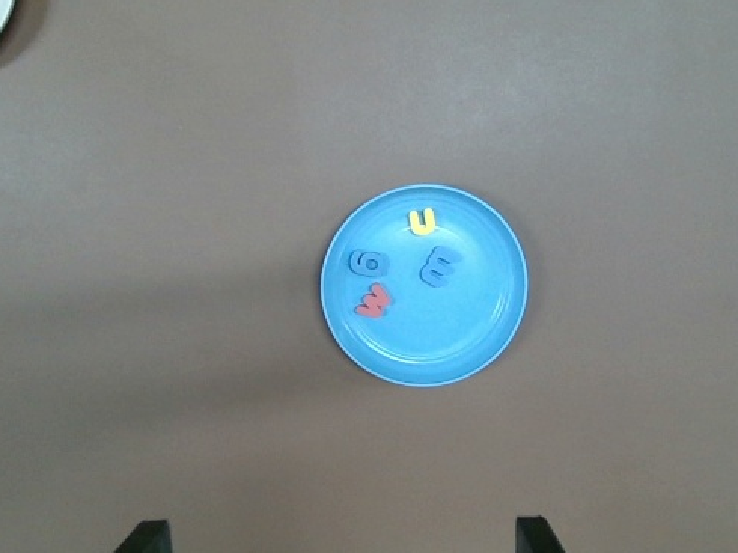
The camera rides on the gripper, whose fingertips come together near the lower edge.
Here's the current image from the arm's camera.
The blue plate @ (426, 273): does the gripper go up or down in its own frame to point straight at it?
up
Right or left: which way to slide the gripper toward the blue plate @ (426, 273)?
right
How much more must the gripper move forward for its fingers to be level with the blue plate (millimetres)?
412 millimeters
